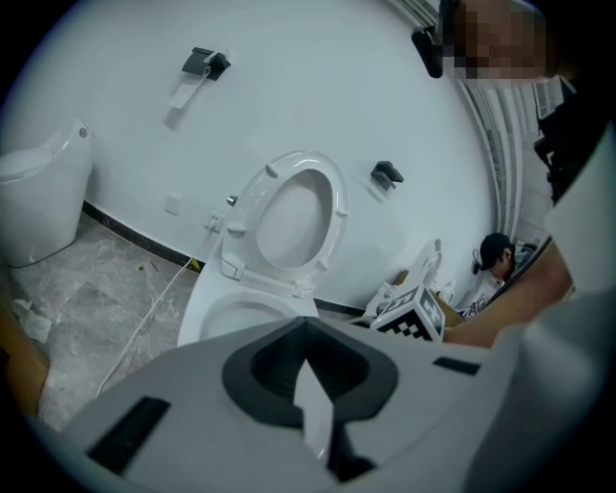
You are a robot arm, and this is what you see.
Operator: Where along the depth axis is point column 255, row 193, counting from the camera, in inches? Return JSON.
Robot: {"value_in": 14.0}
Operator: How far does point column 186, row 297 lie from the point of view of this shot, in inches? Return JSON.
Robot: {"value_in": 23.6}
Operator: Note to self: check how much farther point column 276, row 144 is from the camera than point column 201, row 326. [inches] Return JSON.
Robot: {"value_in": 15.2}
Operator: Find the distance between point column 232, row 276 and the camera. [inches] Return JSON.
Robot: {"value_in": 14.9}
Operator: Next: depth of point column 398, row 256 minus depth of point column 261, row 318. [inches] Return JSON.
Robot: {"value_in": 26.2}
